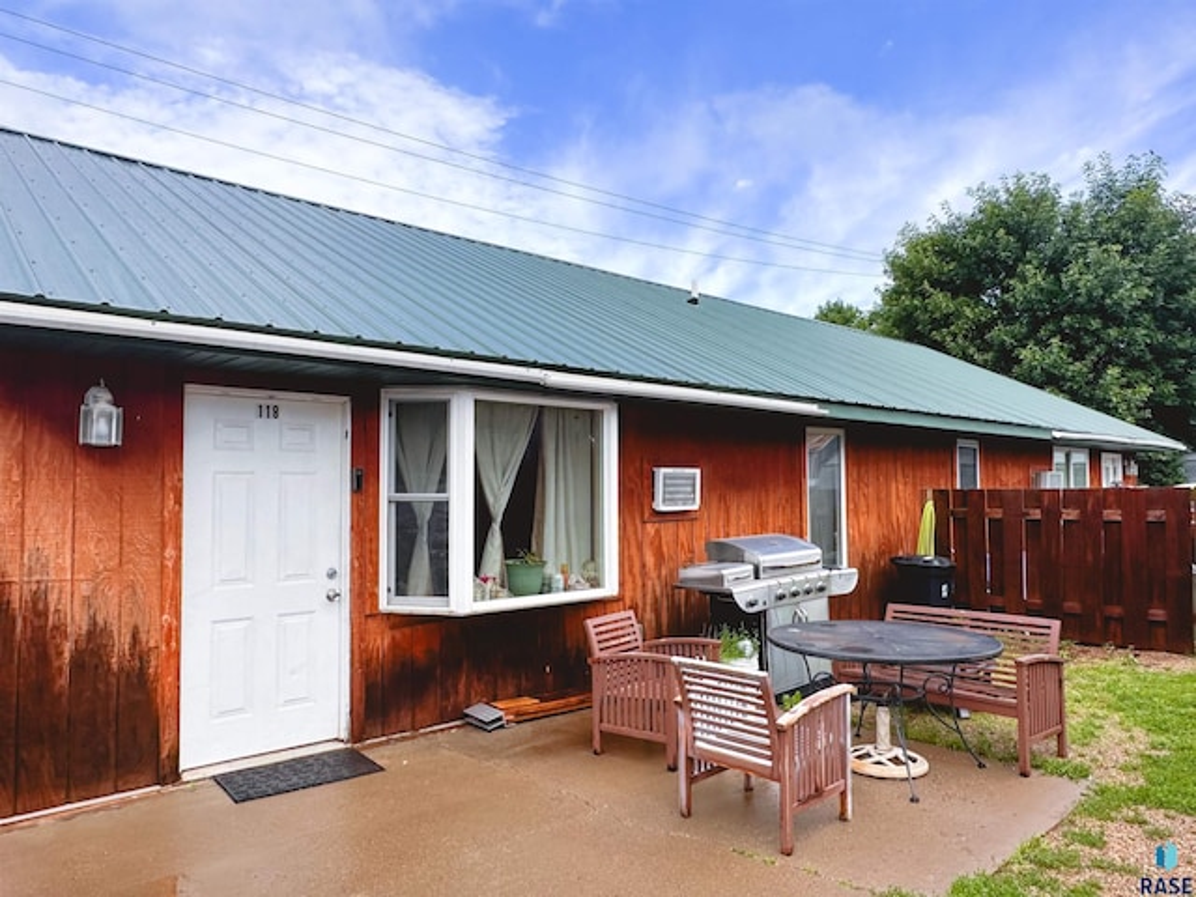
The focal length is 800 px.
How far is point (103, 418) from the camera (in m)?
3.836
